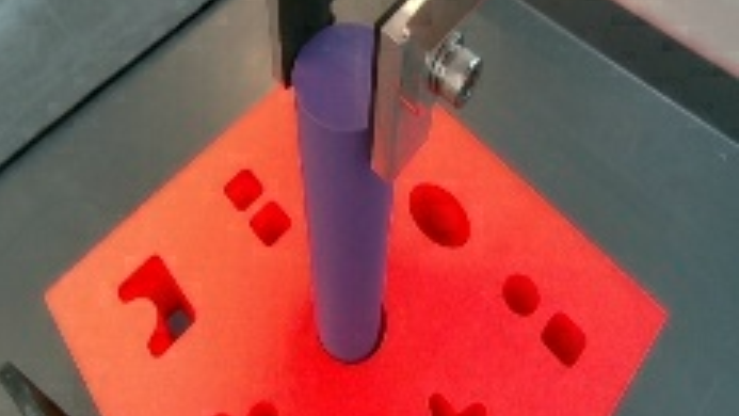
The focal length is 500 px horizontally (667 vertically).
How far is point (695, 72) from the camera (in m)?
0.351
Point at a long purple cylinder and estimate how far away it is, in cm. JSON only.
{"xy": [347, 203], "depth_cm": 15.6}
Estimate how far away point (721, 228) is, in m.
0.320
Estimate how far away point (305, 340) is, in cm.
24.9
